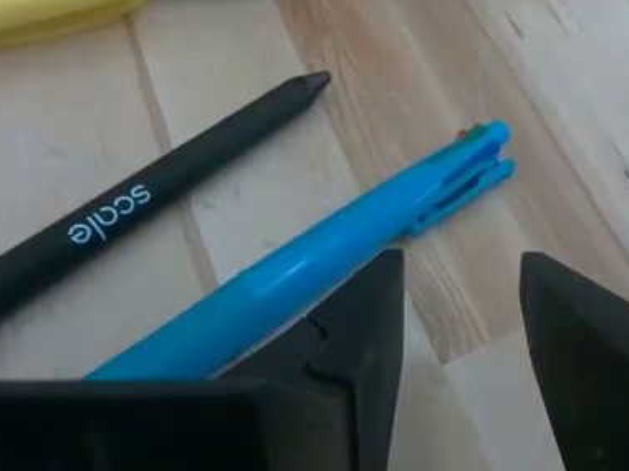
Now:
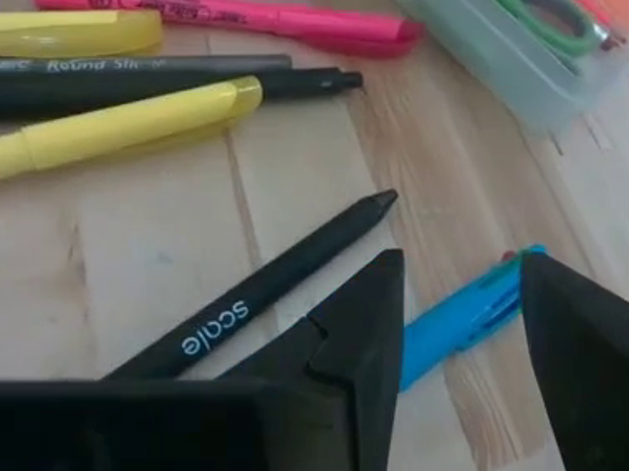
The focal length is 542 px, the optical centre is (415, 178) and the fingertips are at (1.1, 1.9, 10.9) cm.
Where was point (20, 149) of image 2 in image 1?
out of view
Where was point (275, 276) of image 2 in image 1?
[187, 161]
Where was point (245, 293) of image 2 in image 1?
[150, 180]
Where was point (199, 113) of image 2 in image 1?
out of view
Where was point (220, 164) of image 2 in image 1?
[121, 53]
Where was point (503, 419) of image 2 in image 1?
[466, 303]
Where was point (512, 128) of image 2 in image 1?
[464, 11]
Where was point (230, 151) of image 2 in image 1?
[133, 39]
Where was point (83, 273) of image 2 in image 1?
out of view
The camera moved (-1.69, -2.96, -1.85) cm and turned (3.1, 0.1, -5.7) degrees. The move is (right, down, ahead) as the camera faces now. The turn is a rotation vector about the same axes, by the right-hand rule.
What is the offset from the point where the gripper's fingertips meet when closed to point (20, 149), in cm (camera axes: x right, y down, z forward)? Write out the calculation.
Same point in image 1: out of view, so can't triangulate
Estimated depth: about 13.2 cm
Right of the camera = (x - centre x) * depth / focal length = (20 - 415) * 13.2 / 542 = -9.6 cm
Down from the camera = (y - centre y) * depth / focal length = (149 - 178) * 13.2 / 542 = -0.7 cm
From the fingertips = (right, down, depth) - fingertips = (-9.6, -0.7, 13.2) - (1.1, 1.9, 10.9) = (-10.7, -2.6, 2.3) cm
Between the fingers? no
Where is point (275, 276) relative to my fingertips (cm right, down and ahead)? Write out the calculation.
Same point in image 1: (187, 161)
Lens distortion: small
Corrected for the turn = (187, 161) rotated by (-3.1, -0.1, 5.7) degrees = (188, 168)
Parallax in y = 168 - 276 = -108 px
Pixels from centre = 168 - 178 = -10 px
Depth = (focal length * move down - pixels from centre * move ahead) / parallax = (542 * (-2.96) - (-10) * (-1.85)) / (-108) = (-1604.32 - 18.5) / (-108) = -1622.82 / (-108) = 15.0 cm
Right of the camera = (x - centre x) * depth / focal length = (275 - 415) * 15.0 / 542 = -3.9 cm
Down from the camera = (y - centre y) * depth / focal length = (276 - 178) * 15.0 / 542 = 2.7 cm
From the fingertips = (right, down, depth) - fingertips = (-3.9, 2.7, 15.0) - (1.1, 1.9, 10.9) = (-5.0, 0.8, 4.1) cm
Between the fingers? no
